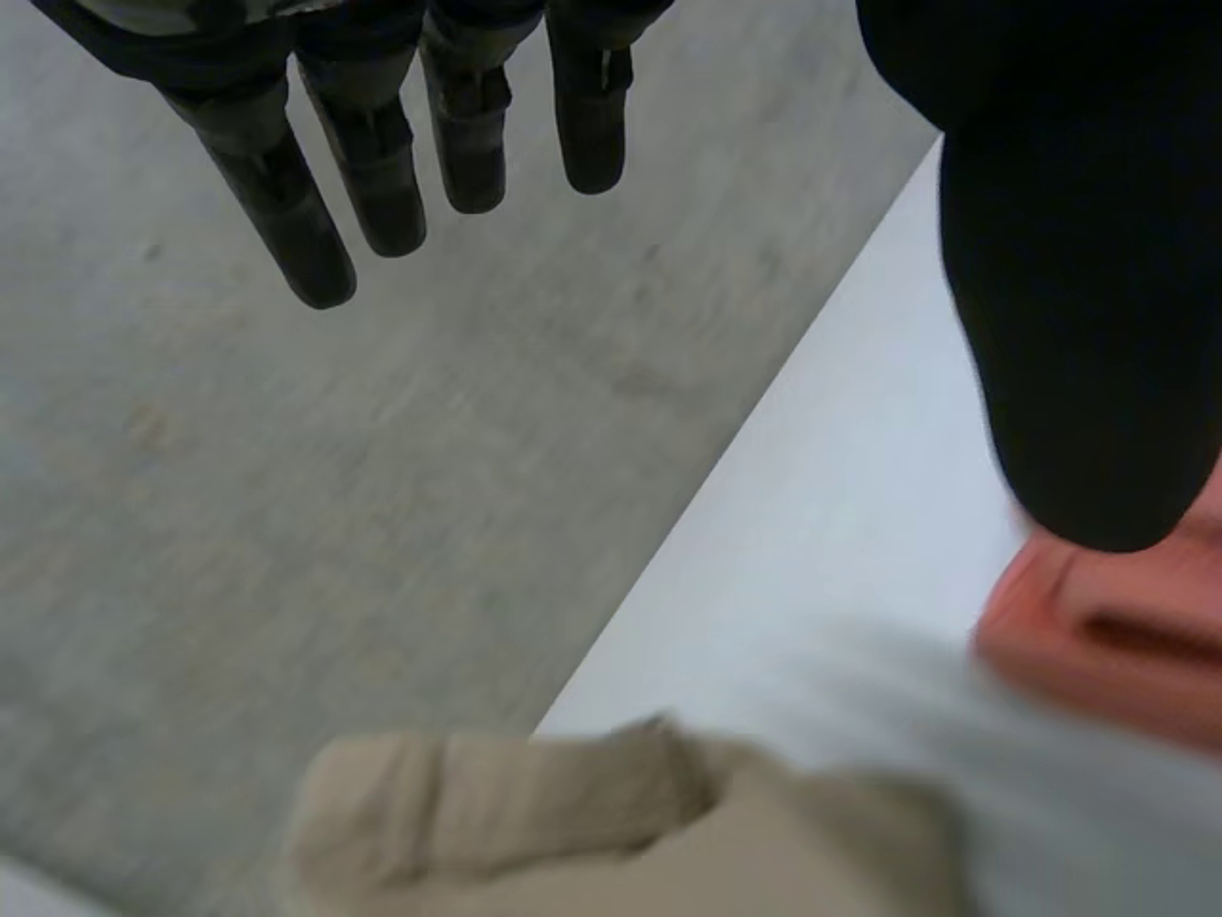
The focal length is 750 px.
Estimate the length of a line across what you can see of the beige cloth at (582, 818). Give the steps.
True span ≈ 23.4 cm
Edges: (294, 818), (953, 818)
Span in pixels = 953 − 294 = 659 px
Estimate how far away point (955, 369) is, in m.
0.432
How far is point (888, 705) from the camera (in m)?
0.306
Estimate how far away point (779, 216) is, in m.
0.735
